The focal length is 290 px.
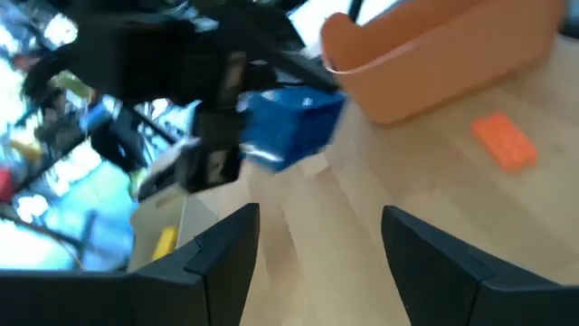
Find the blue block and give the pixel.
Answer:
(289,131)

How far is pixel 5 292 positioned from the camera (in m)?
0.035

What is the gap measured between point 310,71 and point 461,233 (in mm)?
242

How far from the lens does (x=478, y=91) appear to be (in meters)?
0.385

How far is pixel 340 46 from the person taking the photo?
44.5cm

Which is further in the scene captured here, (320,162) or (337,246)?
(320,162)

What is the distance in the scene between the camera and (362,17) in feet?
1.537

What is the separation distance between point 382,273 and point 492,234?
0.375 ft

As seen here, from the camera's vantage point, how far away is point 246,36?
0.573 feet

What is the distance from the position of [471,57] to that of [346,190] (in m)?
0.216

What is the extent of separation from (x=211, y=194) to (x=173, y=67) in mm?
409

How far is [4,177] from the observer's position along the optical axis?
1718mm

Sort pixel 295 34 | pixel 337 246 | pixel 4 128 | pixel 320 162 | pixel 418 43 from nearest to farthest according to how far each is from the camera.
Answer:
pixel 295 34, pixel 418 43, pixel 337 246, pixel 320 162, pixel 4 128

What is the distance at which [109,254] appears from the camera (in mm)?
2376

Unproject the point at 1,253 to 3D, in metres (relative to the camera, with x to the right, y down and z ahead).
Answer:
(-2.626, 0.787, 2.616)

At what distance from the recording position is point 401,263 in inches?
3.45

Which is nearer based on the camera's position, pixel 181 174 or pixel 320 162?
pixel 181 174

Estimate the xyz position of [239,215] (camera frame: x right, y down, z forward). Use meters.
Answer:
(-0.017, 0.016, 0.092)
